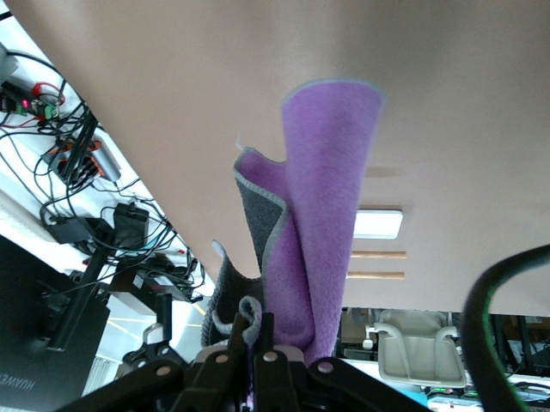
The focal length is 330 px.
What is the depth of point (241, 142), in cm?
56.4
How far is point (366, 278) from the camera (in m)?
0.927
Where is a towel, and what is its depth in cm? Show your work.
Pixel: (301, 201)
Opposite edges: (243, 205), (353, 227)
Size in the image = √((353 − 243)² + (227 − 205)²) = 112 px
True size ≈ 6.7 cm
Distance = focal length × true size / size in the image = 330 × 6.7 / 112 = 19.7 cm
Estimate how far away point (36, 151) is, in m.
0.668
